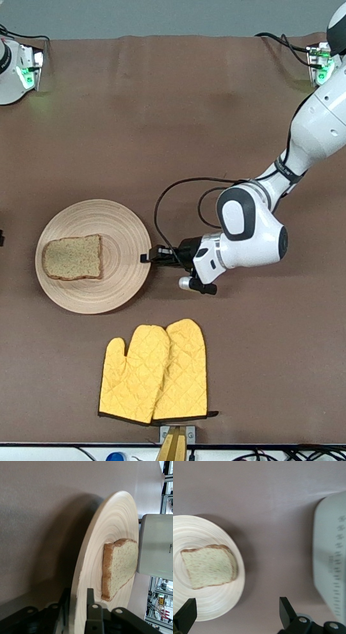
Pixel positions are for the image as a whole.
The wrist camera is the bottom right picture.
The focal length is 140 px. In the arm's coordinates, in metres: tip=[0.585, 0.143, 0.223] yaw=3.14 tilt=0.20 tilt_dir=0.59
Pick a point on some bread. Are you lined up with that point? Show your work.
Bread: at (208, 566)
Spot straight below the gripper: (255, 551)
Error right in the image ≈ -0.127 m
Error up in the image ≈ -0.037 m
Image right, in the arm's axes = (cos(yaw), sin(yaw)) = (cos(3.14), sin(3.14)) = (-1.000, 0.002)
Image up, in the arm's axes = (-sin(yaw), cos(yaw)) = (-0.002, -1.000)
Move = error right × image right + error up × image up = -0.127 × (-1.000, 0.002) + (-0.037) × (-0.002, -1.000) = (0.127, 0.037) m
Target = tip + move = (0.585, 0.143) + (0.127, 0.037) = (0.712, 0.180) m
Length of the move = √(0.127² + 0.037²) = 0.132 m
Lined up (within 0.02 m)? 0.132 ≥ 0.02, so no
